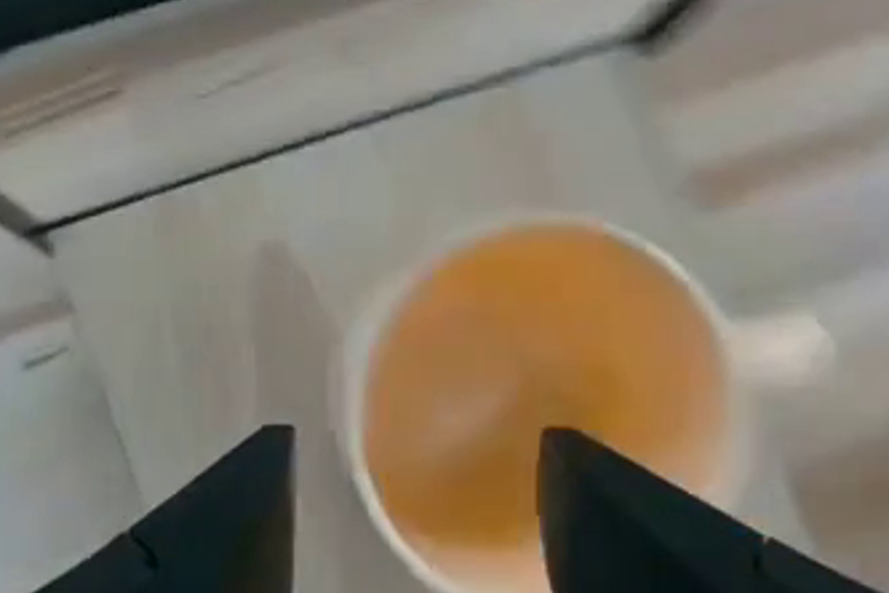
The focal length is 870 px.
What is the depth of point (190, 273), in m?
0.272
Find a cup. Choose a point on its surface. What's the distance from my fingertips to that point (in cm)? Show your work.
Where the fingertips would meet: at (433, 470), depth ≈ 11.0 cm
Cup: at (551, 327), depth ≈ 20.8 cm
Ahead = object depth - fingertip depth = 20.8 - 11.0 = 9.8 cm
Right of the fingertips ≈ 3.8 cm
Down from the fingertips ≈ -1.7 cm
Straight-line distance = sqrt(ahead^2 + right^2 + down^2) = sqrt(9.8^2 + 3.8^2 + (-1.7)^2) = 10.6 cm
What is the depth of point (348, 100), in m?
0.326
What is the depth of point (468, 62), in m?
0.327
